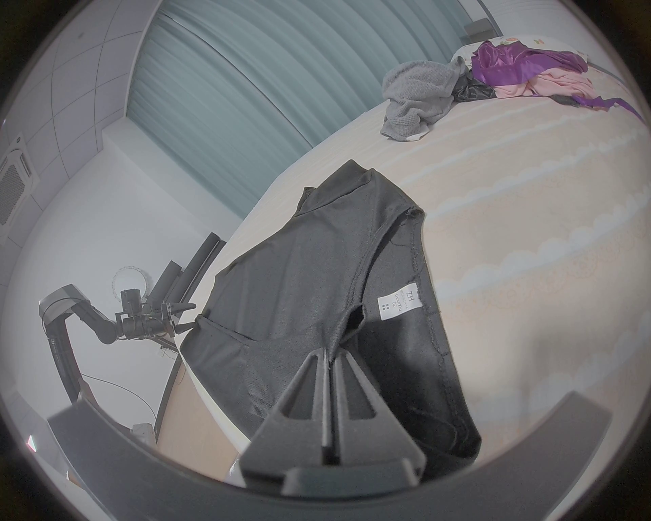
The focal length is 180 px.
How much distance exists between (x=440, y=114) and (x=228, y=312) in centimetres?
58.7

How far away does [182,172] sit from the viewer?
182.9 centimetres

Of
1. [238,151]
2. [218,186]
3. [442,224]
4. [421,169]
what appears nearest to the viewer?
[442,224]

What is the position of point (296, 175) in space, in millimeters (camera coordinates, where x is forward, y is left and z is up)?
(756, 128, 388)

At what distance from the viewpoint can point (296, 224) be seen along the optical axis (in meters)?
0.33

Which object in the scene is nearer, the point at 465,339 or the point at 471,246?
the point at 465,339

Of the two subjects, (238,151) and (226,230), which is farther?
(226,230)

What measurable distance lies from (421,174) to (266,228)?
43.1cm

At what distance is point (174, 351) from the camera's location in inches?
65.20

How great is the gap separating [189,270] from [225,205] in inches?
43.32

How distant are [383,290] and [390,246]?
0.145ft

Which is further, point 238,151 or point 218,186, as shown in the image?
point 218,186

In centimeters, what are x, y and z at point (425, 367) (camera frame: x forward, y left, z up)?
(8.3, -5.8, -6.1)

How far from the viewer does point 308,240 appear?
264 mm

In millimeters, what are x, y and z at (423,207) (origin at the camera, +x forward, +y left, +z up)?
(158, -100, 52)

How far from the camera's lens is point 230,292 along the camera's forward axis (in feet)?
1.24

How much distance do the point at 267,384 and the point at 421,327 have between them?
0.14 metres

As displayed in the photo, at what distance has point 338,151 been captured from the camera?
0.54 metres

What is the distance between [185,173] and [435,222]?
2.88m

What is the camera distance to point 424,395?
0.240ft

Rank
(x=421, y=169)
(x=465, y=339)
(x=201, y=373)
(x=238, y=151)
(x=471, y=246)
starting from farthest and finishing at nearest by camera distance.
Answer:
(x=238, y=151) > (x=201, y=373) > (x=421, y=169) > (x=471, y=246) > (x=465, y=339)

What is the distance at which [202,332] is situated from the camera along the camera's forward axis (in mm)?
355

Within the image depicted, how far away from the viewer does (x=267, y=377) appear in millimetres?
144
